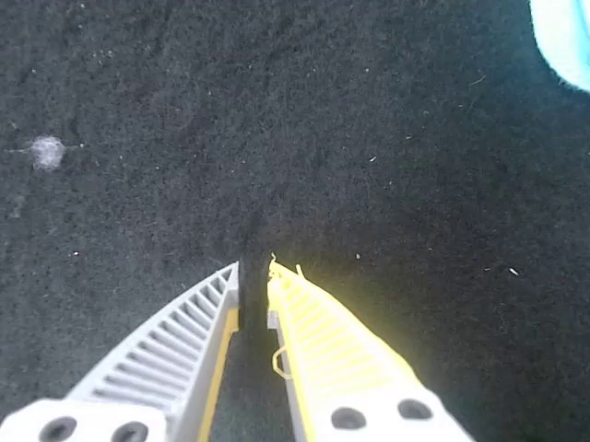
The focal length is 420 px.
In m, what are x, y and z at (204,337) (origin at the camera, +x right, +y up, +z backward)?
(-0.019, -0.028, -0.097)

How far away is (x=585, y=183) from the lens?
0.451ft

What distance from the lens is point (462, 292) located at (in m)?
0.136

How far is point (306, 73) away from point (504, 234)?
3.31 inches

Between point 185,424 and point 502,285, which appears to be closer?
point 185,424

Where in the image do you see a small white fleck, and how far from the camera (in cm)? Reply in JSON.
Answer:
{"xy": [46, 150], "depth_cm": 14.1}

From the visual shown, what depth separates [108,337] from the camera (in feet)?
0.448

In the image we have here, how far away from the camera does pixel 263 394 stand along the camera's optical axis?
13.5 centimetres

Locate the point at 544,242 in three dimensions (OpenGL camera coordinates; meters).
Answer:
(0.084, -0.009, -0.136)

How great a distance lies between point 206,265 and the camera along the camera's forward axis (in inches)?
5.42

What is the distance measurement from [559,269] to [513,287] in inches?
0.64

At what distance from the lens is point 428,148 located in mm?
139

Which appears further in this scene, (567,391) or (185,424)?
(567,391)

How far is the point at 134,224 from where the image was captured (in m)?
0.139

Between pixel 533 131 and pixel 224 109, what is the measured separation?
0.337 feet

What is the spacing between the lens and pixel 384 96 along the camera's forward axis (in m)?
0.140

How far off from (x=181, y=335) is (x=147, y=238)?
51 millimetres
